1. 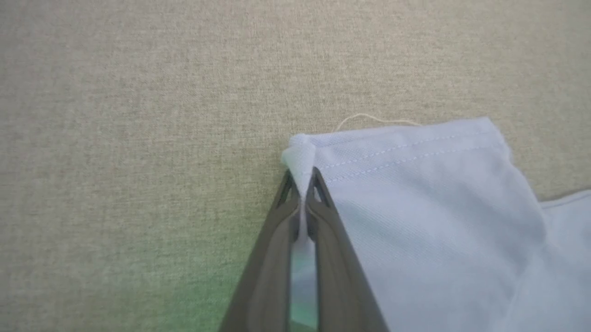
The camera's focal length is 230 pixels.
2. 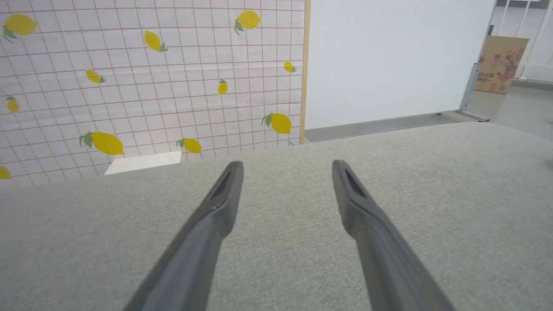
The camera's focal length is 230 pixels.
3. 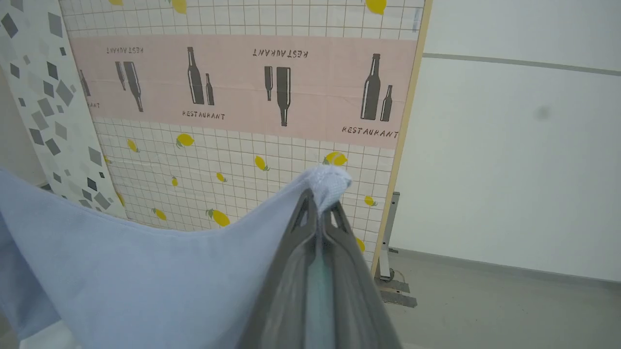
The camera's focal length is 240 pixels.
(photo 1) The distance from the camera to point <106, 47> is 5 inches.
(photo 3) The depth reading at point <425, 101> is 32 inches.
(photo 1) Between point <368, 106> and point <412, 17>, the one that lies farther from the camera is point <412, 17>.
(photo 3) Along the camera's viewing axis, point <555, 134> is 30 inches out.
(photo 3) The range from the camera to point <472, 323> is 34 inches.
